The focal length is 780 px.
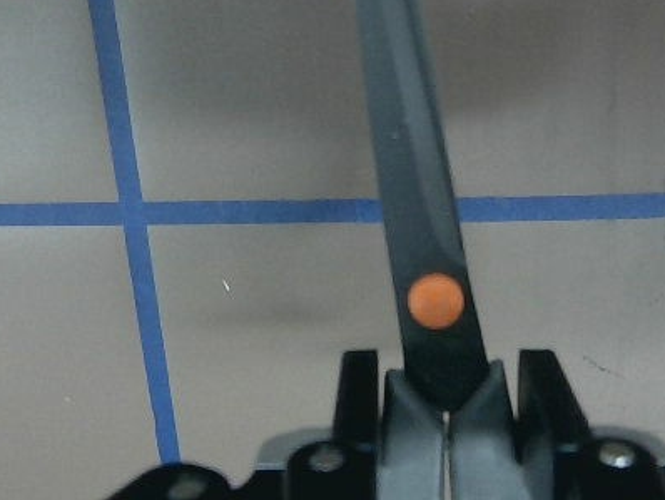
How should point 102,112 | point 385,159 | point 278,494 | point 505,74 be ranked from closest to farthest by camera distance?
point 278,494 → point 385,159 → point 505,74 → point 102,112

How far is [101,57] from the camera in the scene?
0.297 meters

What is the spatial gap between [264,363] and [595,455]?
23.2cm

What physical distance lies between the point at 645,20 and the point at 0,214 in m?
0.259

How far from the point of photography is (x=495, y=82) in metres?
0.278

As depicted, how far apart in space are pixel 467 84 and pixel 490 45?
0.016 meters

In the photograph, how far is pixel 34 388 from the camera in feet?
1.158

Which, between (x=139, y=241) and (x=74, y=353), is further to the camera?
(x=74, y=353)

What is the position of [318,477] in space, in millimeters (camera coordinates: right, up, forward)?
(-2, -31, 108)

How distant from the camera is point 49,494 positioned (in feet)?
1.220

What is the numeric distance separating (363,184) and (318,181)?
17mm

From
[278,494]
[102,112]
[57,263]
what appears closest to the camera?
[278,494]

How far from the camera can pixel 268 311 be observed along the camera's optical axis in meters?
0.324

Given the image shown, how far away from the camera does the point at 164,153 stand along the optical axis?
0.307 meters

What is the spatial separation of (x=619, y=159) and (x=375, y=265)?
4.00 inches

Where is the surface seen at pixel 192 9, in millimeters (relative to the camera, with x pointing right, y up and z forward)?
(-51, 88, 285)

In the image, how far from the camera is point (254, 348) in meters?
0.331

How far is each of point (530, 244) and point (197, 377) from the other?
15.0cm

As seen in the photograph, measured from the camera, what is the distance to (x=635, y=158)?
0.280 m

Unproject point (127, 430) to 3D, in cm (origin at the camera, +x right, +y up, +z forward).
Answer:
(-8.9, -7.8, 35.4)

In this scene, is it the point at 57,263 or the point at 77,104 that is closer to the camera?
the point at 77,104

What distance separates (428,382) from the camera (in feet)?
0.470

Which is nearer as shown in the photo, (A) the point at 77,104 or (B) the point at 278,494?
(B) the point at 278,494
